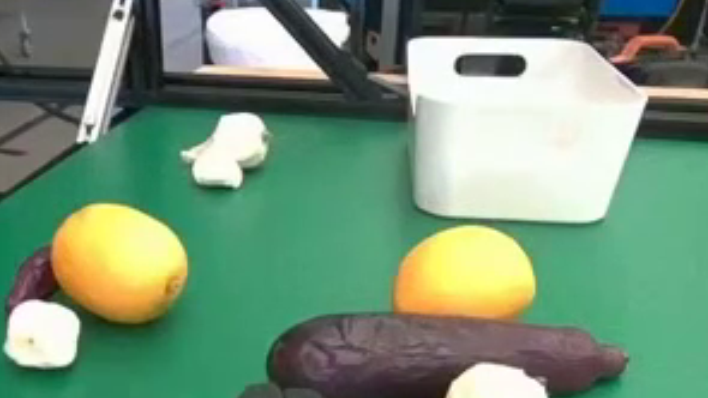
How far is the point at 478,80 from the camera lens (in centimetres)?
68.7

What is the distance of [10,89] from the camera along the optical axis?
79.6 cm

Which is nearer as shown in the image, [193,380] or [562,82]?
[193,380]

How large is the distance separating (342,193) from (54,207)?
0.669 ft

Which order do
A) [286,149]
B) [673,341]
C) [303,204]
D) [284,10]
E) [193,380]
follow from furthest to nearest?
[284,10]
[286,149]
[303,204]
[673,341]
[193,380]

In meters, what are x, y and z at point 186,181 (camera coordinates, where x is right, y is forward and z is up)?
(-0.127, 0.579, 0.014)

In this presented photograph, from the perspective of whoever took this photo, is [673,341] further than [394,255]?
No

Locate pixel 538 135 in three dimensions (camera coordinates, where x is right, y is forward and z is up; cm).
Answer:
(10.9, 51.1, 3.7)

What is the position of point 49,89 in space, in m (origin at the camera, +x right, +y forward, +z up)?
(-0.321, 0.795, 0.117)

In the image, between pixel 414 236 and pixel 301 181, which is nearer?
pixel 414 236

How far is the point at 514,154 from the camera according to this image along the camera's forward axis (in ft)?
1.692

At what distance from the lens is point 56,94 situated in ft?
2.609

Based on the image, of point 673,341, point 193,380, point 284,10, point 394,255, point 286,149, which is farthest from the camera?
point 284,10

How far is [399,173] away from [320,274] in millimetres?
178

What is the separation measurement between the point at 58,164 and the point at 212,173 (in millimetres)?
141

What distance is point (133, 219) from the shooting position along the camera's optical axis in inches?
15.02

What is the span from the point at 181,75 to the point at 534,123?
0.411 m

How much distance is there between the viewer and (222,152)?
575 millimetres

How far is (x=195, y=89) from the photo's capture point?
77.2 cm

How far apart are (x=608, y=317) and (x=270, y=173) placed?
27.1 centimetres

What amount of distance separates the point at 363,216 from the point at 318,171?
0.089 metres

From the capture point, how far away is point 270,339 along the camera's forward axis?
15.07 inches

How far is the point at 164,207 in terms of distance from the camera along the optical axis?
0.528 meters
